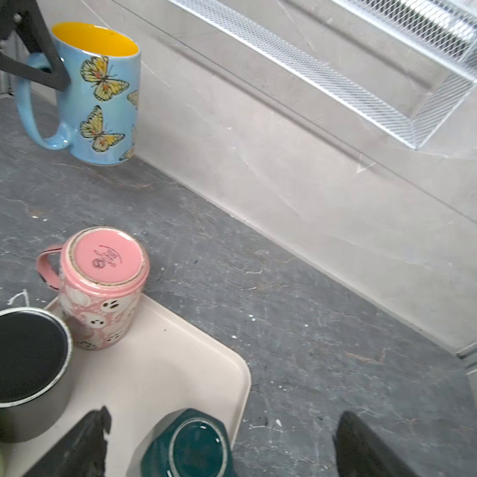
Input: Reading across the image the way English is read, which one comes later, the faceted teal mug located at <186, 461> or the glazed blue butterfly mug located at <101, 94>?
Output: the faceted teal mug
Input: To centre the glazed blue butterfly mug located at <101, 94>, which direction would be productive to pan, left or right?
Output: left
